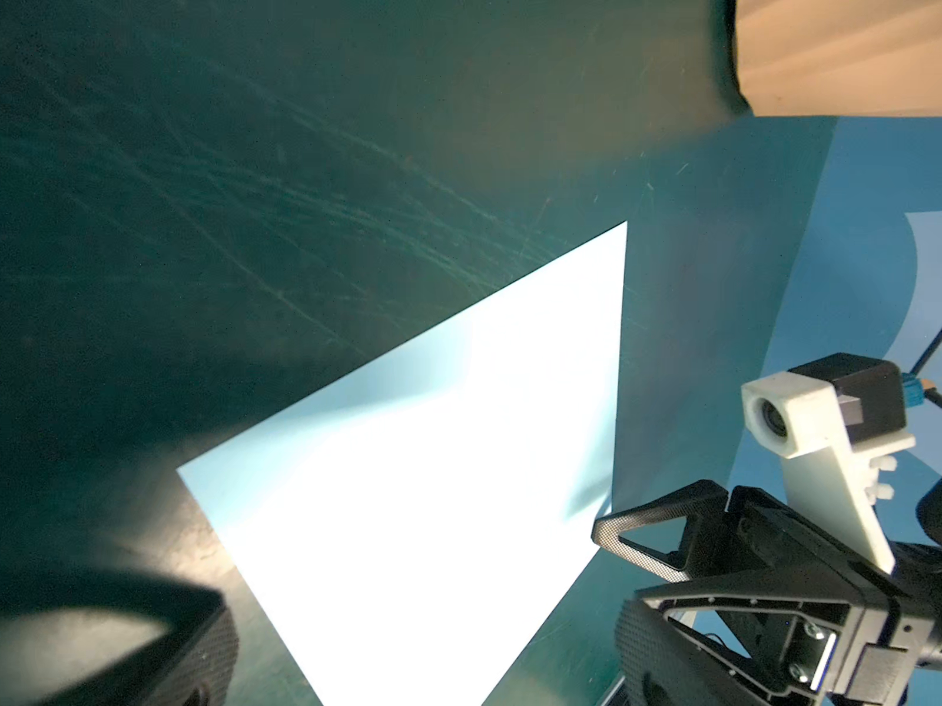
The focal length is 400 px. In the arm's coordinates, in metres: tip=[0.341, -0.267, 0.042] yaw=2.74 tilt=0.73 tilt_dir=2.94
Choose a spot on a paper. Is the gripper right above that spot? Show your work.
Paper: pixel (401, 508)
Where the gripper would land: (359, 526)
Gap right in the image ≈ 0.016 m
Gap up in the image ≈ -0.002 m
Image right, in the arm's axes = (cos(yaw), sin(yaw)) = (cos(2.74), sin(2.74)) = (-0.920, 0.391)
Image up, in the arm's axes = (-sin(yaw), cos(yaw)) = (-0.391, -0.920)
Move = gap right × image right + gap up × image up = 0.016 × (-0.920, 0.391) + (-0.002) × (-0.391, -0.920) = (-0.014, 0.008) m
Goal = tip + move = (0.341, -0.267) + (-0.014, 0.008) = (0.327, -0.259) m
Length of the move = √((-0.014)² + 0.008²) = 0.016 m
Lined up (within 0.02 m)? 0.016 < 0.02, so yes
